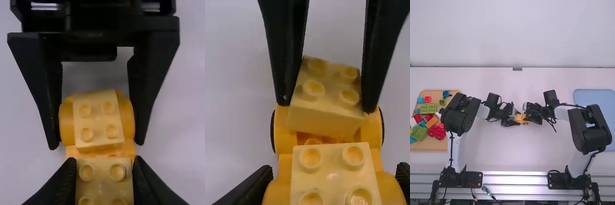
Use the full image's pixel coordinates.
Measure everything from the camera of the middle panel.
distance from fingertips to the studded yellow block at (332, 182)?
I estimate 27 millimeters.

